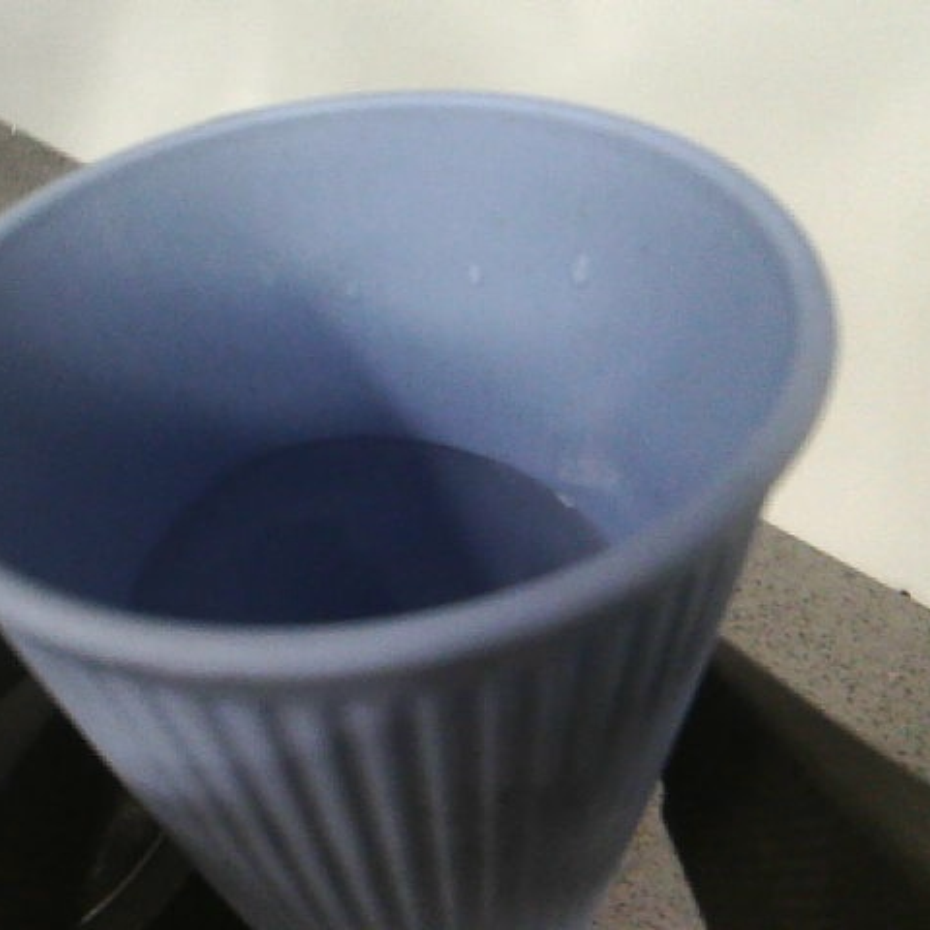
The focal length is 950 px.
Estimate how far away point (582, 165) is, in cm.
10.7
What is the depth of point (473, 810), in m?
0.075
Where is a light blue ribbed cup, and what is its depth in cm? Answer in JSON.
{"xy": [535, 285], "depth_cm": 11.8}
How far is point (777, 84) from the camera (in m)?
0.330
